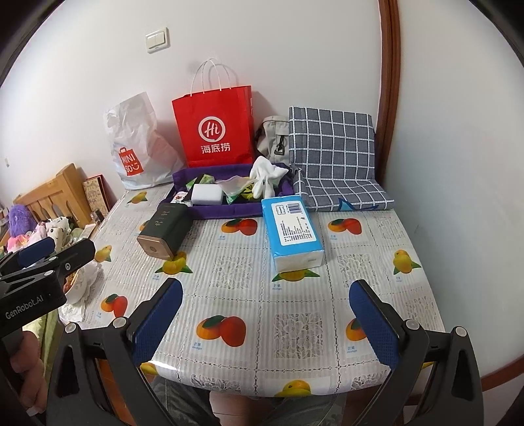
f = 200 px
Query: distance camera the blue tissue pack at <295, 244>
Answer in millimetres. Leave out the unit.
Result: 344
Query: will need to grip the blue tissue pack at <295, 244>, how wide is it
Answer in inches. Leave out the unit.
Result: 3.4
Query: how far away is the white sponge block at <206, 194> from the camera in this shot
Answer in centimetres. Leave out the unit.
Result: 50.0
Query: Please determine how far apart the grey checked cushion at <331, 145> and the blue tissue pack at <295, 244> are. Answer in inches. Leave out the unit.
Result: 13.7
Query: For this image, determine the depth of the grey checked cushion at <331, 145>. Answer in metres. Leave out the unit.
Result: 0.530
